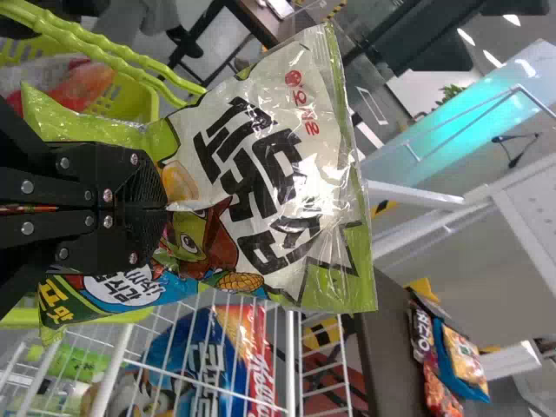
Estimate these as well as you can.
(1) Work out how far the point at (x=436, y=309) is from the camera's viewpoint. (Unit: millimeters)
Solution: 1456 millimeters
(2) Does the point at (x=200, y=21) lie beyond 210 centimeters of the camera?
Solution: No
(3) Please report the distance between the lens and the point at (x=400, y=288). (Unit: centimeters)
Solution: 144.5 centimeters
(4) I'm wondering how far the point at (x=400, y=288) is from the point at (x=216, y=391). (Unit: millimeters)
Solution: 1169 millimeters
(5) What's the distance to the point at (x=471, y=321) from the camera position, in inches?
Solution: 66.6 inches
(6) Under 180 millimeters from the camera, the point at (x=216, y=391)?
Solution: No
